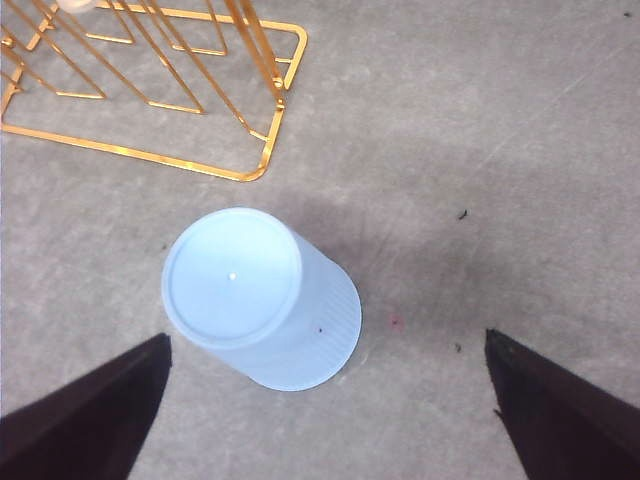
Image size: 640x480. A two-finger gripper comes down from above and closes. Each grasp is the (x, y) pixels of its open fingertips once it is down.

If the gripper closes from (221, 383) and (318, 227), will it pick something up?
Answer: Yes

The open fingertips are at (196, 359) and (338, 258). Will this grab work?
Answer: Yes

